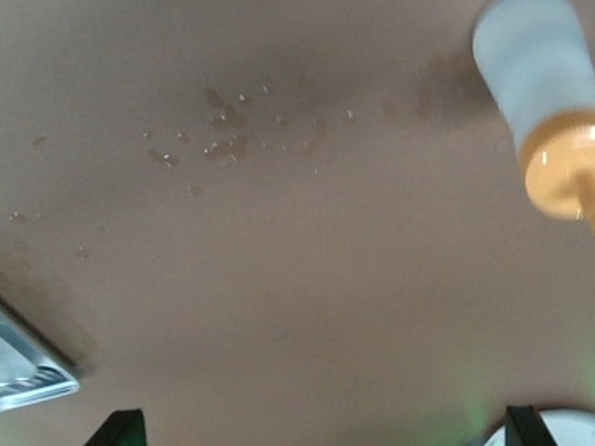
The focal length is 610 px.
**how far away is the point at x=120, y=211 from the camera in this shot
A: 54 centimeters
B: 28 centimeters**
A: 54 centimeters

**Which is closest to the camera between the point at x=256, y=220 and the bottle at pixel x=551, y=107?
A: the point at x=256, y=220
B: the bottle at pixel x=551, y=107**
B: the bottle at pixel x=551, y=107

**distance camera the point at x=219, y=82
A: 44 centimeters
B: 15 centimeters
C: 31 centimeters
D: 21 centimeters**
A: 44 centimeters

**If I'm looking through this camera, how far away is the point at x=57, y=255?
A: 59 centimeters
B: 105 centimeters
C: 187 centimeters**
A: 59 centimeters

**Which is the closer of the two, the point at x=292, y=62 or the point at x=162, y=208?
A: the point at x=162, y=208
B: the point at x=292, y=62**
B: the point at x=292, y=62

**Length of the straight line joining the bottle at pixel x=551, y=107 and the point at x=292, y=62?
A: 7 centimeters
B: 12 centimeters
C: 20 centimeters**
C: 20 centimeters

